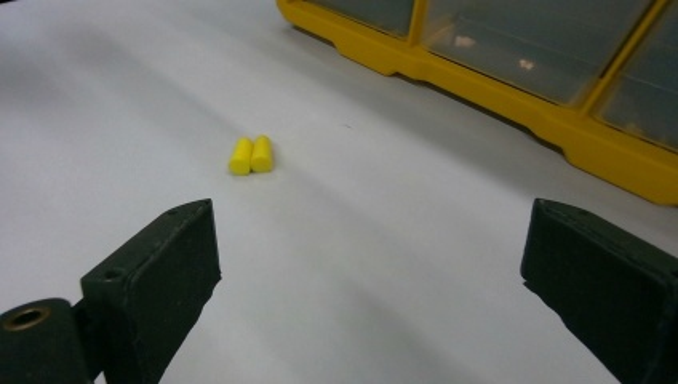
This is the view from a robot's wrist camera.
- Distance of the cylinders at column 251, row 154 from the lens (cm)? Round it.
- 20 cm.
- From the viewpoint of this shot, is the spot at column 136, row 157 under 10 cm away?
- No.
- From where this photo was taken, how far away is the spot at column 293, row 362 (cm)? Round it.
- 14 cm.
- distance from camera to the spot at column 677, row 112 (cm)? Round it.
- 17 cm.
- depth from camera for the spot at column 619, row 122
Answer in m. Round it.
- 0.19 m.
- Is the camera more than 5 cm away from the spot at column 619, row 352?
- Yes.
